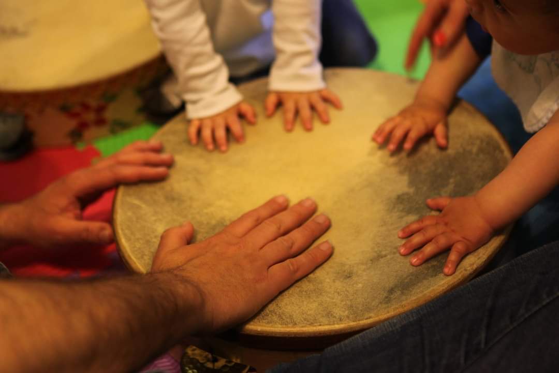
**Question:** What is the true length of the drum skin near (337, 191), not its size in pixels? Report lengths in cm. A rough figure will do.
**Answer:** 48 cm

